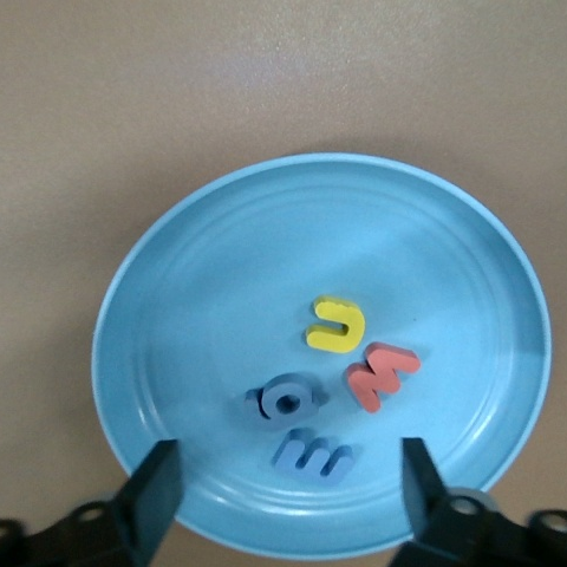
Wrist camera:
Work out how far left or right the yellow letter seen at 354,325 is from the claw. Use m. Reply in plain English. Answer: The lateral shift required before the jaws line up with the yellow letter seen at 354,325 is 0.026 metres to the right.
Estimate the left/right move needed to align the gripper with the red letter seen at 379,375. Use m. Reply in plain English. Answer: The arm's lateral step to align the jaws with the red letter seen at 379,375 is 0.039 metres to the right.
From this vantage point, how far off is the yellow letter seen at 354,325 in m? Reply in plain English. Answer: Seen from the camera, the yellow letter seen at 354,325 lies at a depth of 0.205 metres.
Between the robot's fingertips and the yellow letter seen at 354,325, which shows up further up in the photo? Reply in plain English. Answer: The yellow letter seen at 354,325 is further up in the photo.
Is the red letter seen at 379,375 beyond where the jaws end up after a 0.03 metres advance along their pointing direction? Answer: Yes
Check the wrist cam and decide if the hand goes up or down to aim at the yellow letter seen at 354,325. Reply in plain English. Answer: In this camera frame, the fingers aim at the yellow letter seen at 354,325 once they move up.
